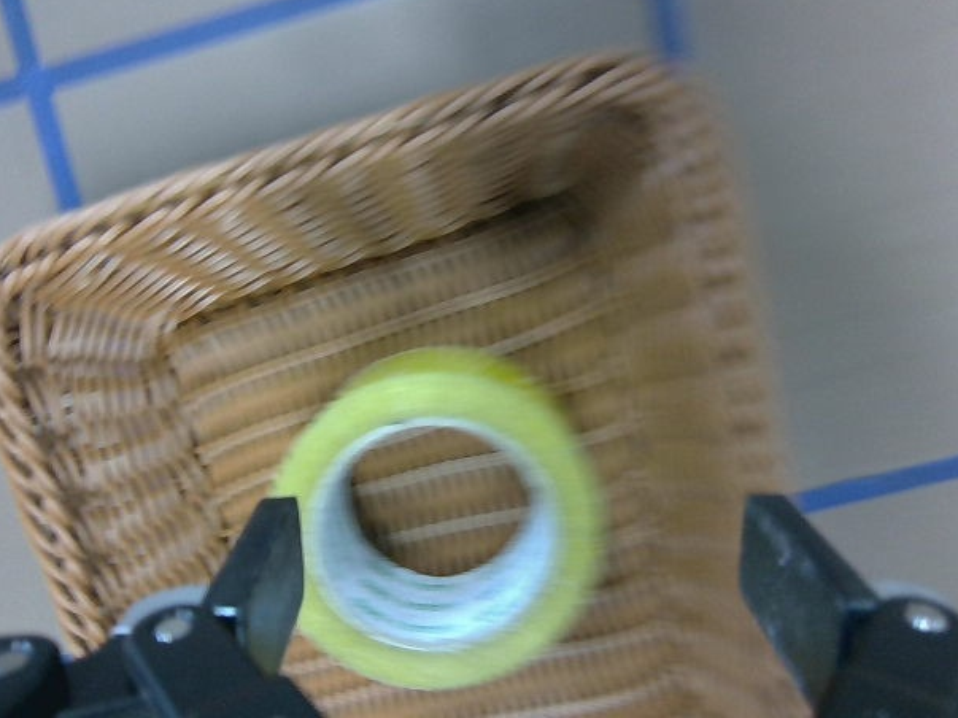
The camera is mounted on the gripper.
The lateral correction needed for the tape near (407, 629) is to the left.
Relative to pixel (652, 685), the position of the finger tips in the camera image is higher.
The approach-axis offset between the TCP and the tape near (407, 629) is 8 cm.
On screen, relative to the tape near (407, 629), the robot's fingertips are higher.
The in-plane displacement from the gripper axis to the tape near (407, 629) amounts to 3 cm to the left and 8 cm down.
